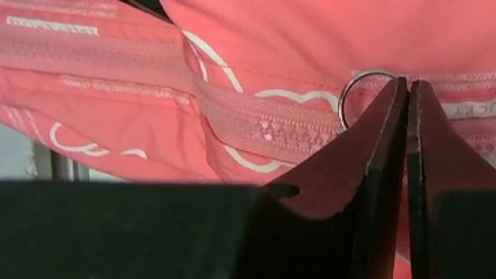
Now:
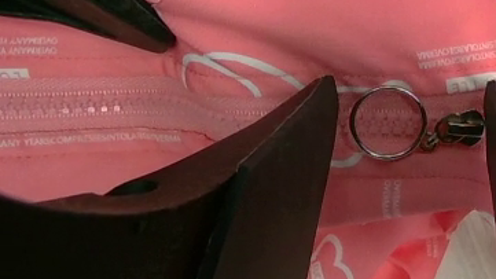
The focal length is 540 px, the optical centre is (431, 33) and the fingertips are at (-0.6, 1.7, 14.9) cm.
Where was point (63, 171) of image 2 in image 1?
[118, 114]
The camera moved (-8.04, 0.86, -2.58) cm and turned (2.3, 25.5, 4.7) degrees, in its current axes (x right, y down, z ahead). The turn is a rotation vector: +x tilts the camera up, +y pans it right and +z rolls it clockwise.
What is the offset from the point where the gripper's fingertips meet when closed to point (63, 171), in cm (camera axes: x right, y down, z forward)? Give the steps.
Match in image 1: (118, 114)
Lens distortion: small
With the camera's turn undone = (118, 114) rotated by (-2.3, -25.5, -4.7) degrees = (-349, 239)
Shift in x = -349 − 63 = -412 px
Pixels from centre = -349 − 431 = -780 px
Depth = (focal length × move right − pixels from centre × move ahead) / shift = (540 × (-8.04) − (-780) × (-2.58)) / (-412) = (-4341.6 − 2012.4) / (-412) = -6354 / (-412) = 15.4 cm
Right of the camera ≈ -10.7 cm
Down from the camera ≈ 4.0 cm
Offset = (right, down, depth) − fingertips = (-10.7, 4.0, 15.4) − (-0.6, 1.7, 14.9) = (-10.1, 2.3, 0.5) cm
Would closing now pinch that exact spot? no
